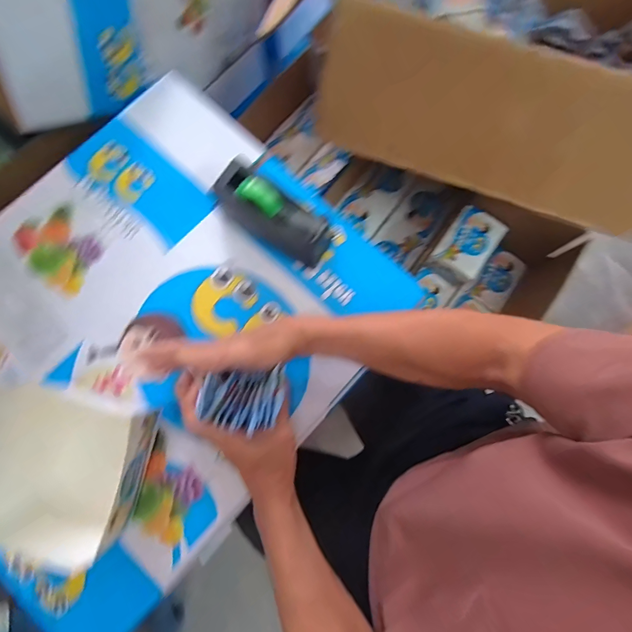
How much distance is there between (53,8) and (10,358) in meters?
0.461

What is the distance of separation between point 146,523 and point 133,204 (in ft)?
1.339

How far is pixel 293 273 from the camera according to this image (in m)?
0.461

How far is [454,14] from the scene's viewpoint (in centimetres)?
60.4

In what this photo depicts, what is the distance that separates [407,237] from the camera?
2.402 ft

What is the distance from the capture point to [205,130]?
50.5 cm

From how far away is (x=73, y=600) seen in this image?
38.3 centimetres

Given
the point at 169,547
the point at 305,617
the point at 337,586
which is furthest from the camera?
the point at 169,547

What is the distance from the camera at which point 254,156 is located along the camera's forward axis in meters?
0.501

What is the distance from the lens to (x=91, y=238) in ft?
1.522

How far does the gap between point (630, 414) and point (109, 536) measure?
1.481 ft

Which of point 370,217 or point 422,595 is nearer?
point 422,595

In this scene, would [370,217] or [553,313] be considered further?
[553,313]

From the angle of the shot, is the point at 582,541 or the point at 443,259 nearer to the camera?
the point at 582,541

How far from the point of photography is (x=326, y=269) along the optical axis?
462mm

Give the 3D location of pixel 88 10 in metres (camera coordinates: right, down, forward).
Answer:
(-0.315, -0.424, 0.473)

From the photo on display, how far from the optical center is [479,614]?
0.717 ft

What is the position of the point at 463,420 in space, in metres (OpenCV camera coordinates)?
(0.199, 0.142, 0.462)

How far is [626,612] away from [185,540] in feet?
1.321

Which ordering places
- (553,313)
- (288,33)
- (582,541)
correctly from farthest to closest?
1. (553,313)
2. (288,33)
3. (582,541)

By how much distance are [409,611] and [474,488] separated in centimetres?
10.9

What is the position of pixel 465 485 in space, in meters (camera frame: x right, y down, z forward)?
(0.132, 0.150, 0.302)

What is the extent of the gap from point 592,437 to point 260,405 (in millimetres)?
261
